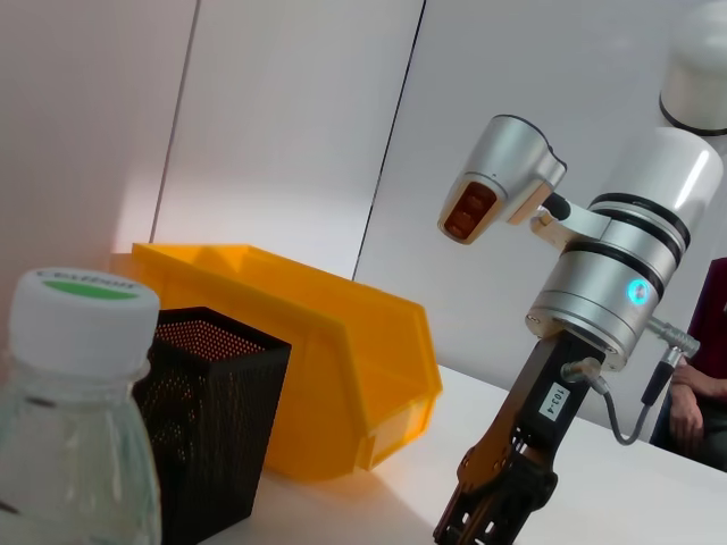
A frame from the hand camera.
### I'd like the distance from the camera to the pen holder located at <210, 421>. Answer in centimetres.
35.0 centimetres

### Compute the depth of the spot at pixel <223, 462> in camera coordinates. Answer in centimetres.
37.1 centimetres

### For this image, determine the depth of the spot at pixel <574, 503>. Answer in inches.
21.9 inches

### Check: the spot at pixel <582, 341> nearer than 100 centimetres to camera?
Yes

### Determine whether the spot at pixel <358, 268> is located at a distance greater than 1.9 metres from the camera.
No

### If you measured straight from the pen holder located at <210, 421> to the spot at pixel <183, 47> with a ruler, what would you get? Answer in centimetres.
30.0 centimetres

